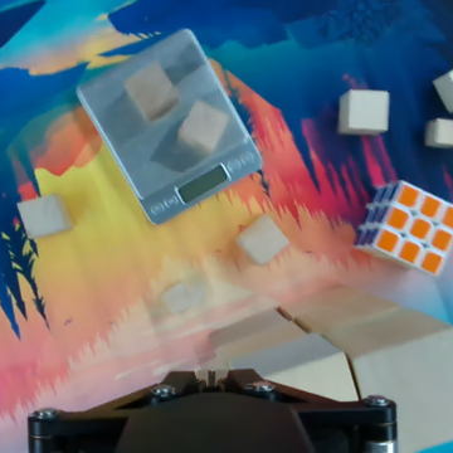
To wedge a folded napkin into the gap between the puzzle cube @ column 410, row 227 and the small pale wooden cube @ column 204, row 125, which side of the puzzle cube @ column 410, row 227 should it go against, from the camera's view: right or left?
=> left
From the camera's view, would pushing the small pale wooden cube @ column 204, row 125 on its left side make it slide toward the puzzle cube @ column 410, row 227?
=> yes
